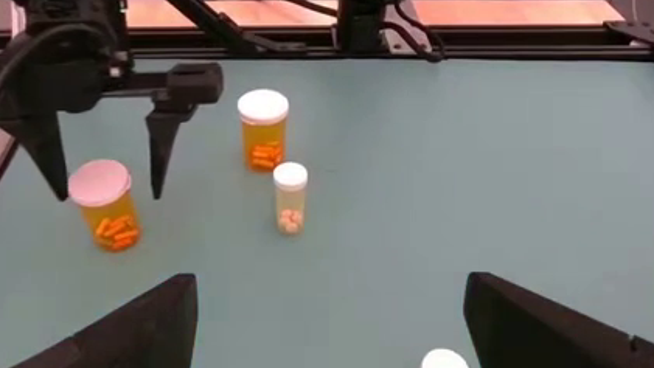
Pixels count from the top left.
Input: Can you see an orange bottle? Write 1 for yes and 0 for no.
Output: 1
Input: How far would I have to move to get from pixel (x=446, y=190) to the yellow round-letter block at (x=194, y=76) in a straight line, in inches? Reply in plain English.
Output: I don't see a yellow round-letter block.
Input: If I'm looking through this camera, how far away is pixel (x=39, y=275), in inches? Reply in plain English.
Output: It's roughly 14.6 inches from the lens.
